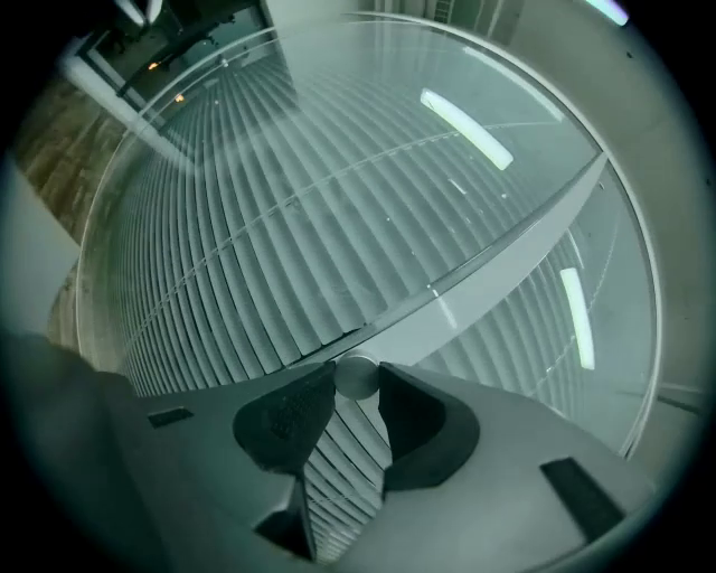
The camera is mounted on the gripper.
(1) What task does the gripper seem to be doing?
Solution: It seems to be gripping the small knob on a clear lid, perhaps to lift or place the lid.
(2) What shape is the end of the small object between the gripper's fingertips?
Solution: Round
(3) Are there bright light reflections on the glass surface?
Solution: Yes, there are.
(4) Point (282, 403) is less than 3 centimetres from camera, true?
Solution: no
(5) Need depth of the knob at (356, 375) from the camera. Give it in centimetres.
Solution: 9.8
